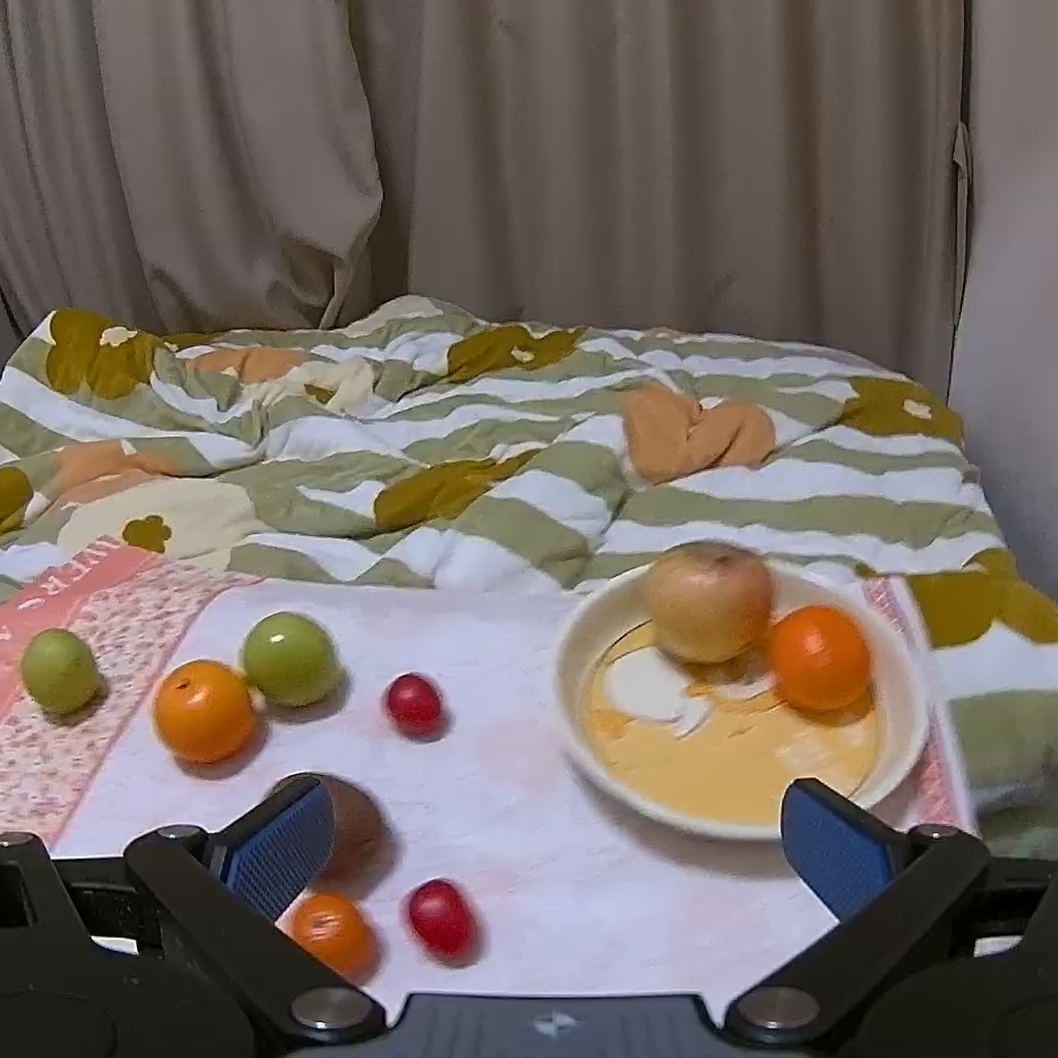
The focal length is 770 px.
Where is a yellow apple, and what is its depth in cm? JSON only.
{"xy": [707, 602], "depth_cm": 39.5}
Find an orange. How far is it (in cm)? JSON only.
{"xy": [820, 657], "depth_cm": 38.0}
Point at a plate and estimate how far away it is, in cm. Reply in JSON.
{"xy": [898, 682], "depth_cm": 38.7}
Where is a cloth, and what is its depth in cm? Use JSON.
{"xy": [593, 878], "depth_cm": 33.6}
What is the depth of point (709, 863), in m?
0.339
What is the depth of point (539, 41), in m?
1.102
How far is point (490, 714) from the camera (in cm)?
41.7
